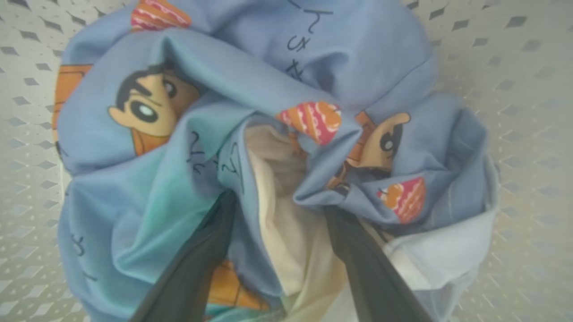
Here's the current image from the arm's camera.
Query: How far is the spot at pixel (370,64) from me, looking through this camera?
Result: 8.3 cm
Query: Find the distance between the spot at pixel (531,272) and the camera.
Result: 14.4 cm
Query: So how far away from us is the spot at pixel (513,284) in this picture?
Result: 14.5 cm
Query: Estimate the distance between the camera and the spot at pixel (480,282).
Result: 14.7 cm
